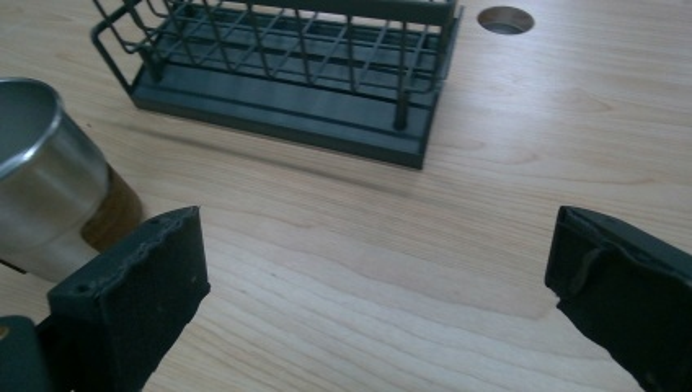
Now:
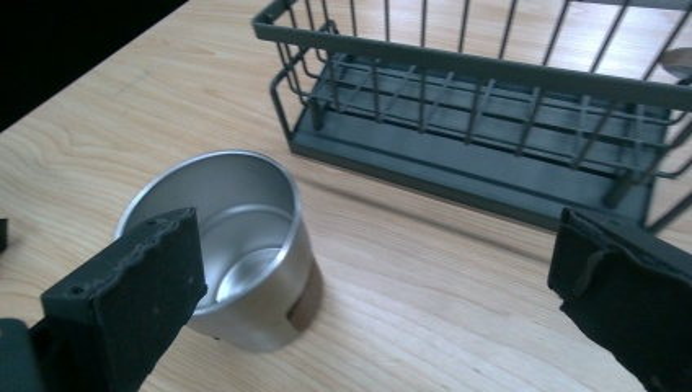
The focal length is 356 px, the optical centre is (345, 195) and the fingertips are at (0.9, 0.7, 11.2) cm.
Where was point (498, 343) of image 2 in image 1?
[296, 251]
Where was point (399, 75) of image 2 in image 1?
[238, 28]
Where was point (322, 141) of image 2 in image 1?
[161, 92]
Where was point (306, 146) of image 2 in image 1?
[146, 98]
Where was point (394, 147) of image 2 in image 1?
[228, 93]
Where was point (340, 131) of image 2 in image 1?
[178, 82]
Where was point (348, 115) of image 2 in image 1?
[187, 66]
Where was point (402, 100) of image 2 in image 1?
[236, 49]
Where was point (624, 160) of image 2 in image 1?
[403, 83]
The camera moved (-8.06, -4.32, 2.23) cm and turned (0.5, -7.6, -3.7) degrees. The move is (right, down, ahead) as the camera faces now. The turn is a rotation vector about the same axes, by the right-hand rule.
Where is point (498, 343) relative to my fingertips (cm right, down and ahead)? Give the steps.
In image 1: (296, 251)
Lens distortion: small
Without the rotation = (296, 251) rotated by (-0.5, 7.6, 3.7) degrees = (340, 252)
Parallax in x = 340 − 498 = -158 px
Pixels from centre = 340 − 345 = -5 px
Depth = (focal length × move right − pixels from centre × move ahead) ÷ parallax = (356 × (-8.06) − (-5) × 2.23) ÷ (-158) = (-2869.36 − (-11.15)) ÷ (-158) = -2858.21 ÷ (-158) = 18.1 cm
Right of the camera = (x − centre x) × depth ÷ focal length = (498 − 345) × 18.1 ÷ 356 = 7.8 cm
Down from the camera = (y − centre y) × depth ÷ focal length = (343 − 195) × 18.1 ÷ 356 = 7.5 cm
Offset = (right, down, depth) − fingertips = (7.8, 7.5, 18.1) − (0.9, 0.7, 11.2) = (6.9, 6.8, 6.9) cm
Is that point where the fingertips would close? no
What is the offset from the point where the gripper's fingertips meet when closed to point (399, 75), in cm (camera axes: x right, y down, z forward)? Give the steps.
In image 1: (238, 28)
Lens distortion: small
Without the rotation = (238, 28) rotated by (-0.5, 7.6, 3.7) degrees = (298, 32)
Parallax in x = 298 − 399 = -101 px
Pixels from centre = 298 − 345 = -47 px
Depth = (focal length × move right − pixels from centre × move ahead) ÷ parallax = (356 × (-8.06) − (-47) × 2.23) ÷ (-101) = (-2869.36 − (-104.81)) ÷ (-101) = -2764.55 ÷ (-101) = 27.4 cm
Right of the camera = (x − centre x) × depth ÷ focal length = (399 − 345) × 27.4 ÷ 356 = 4.2 cm
Down from the camera = (y − centre y) × depth ÷ focal length = (75 − 195) × 27.4 ÷ 356 = -9.2 cm
Offset = (right, down, depth) − fingertips = (4.2, -9.2, 27.4) − (0.9, 0.7, 11.2) = (3.3, -9.9, 16.2) cm
Is that point where the fingertips would close? no
